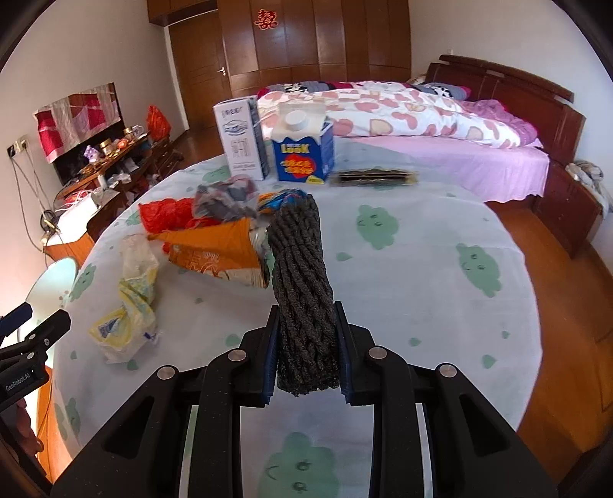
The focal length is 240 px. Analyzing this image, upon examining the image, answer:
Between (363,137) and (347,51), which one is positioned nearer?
(363,137)

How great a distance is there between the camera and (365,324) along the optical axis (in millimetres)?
166

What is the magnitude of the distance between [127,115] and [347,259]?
2789mm

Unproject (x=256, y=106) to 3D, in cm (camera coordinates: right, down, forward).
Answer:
(-6.7, -20.5, 28.6)

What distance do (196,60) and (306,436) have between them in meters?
4.291

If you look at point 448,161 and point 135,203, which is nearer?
point 135,203

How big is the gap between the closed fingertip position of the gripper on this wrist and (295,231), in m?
0.050

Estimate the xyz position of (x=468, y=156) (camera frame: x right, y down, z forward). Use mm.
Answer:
(779, -449, 852)

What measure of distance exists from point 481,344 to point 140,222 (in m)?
0.433

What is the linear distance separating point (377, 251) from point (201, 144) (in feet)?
10.259

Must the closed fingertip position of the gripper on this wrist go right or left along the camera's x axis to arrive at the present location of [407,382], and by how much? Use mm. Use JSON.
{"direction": "right", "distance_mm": 31}

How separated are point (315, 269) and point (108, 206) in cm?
140.9

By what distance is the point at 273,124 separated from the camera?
0.816 meters

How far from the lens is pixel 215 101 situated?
3089mm

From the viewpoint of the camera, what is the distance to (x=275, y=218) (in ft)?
0.515

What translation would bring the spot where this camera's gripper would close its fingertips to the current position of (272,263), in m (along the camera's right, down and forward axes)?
(-0.026, -0.026, 0.065)

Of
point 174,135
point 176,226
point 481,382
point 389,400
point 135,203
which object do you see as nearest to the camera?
point 389,400

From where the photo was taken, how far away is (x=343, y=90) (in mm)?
1266

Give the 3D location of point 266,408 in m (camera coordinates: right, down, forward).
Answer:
(-0.024, 0.101, 0.128)

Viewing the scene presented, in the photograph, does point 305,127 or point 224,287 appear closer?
point 224,287

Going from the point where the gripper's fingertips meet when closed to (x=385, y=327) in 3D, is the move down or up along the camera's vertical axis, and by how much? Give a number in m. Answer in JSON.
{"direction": "down", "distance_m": 0.020}

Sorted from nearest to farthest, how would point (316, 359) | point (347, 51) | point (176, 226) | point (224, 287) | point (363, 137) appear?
point (316, 359)
point (224, 287)
point (176, 226)
point (363, 137)
point (347, 51)

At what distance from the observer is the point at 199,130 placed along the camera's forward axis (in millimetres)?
3330

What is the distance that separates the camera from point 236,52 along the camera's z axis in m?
2.243

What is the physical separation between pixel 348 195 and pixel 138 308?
26.6 centimetres

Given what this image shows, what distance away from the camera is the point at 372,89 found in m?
1.364

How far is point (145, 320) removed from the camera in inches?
6.35
